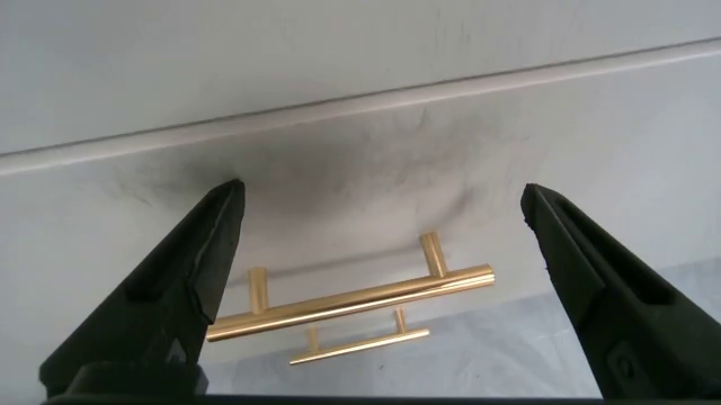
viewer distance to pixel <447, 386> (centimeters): 56.4
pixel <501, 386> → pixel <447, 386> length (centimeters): 8.2
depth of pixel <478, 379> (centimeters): 56.0
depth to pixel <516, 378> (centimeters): 55.8
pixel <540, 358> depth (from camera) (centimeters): 55.9
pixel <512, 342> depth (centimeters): 55.9
